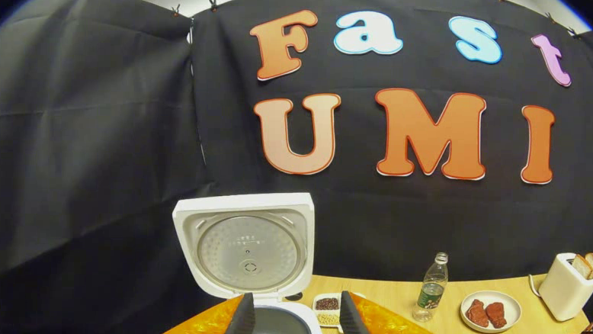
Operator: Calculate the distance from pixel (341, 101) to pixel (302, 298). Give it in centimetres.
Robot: 72.5
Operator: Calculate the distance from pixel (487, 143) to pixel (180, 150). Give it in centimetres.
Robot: 109.9
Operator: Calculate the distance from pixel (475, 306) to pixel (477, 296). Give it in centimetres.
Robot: 6.0
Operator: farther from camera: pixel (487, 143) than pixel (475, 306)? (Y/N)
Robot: Y
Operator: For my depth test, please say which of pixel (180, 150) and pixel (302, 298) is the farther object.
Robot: pixel (180, 150)
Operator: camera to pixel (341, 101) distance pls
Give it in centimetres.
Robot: 76.8
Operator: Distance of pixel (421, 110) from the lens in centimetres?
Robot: 67.5
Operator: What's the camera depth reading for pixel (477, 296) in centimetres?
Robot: 48.1
